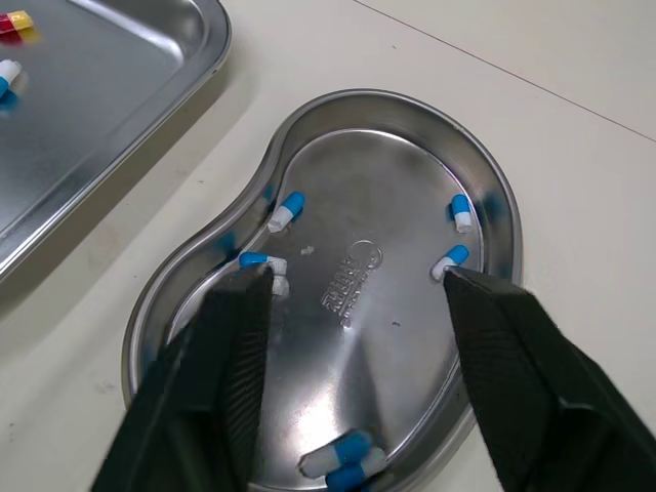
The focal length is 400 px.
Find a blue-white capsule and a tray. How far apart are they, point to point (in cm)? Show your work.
Blue-white capsule: at (352, 446), depth ≈ 13.6 cm
Tray: at (379, 163), depth ≈ 19.4 cm
Gap in the image plane ≈ 11.0 cm
Depth gap = 19.4 − 13.6 = 5.8 cm
Straight-line distance = √(gap in the image plane² + depth gap²) = √(11.0² + 5.8²) = 12.4 cm
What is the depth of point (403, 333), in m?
0.159
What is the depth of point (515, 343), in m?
0.067
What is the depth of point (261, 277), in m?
0.098
